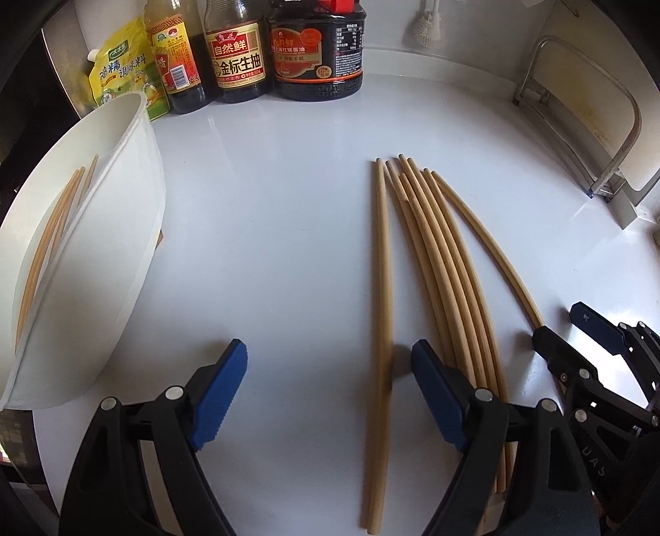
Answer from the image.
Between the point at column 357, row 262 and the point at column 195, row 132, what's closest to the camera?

The point at column 357, row 262 sits closer.

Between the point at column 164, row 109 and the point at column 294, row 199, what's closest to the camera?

The point at column 294, row 199 sits closer.

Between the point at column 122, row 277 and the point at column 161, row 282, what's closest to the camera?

The point at column 122, row 277 sits closer.

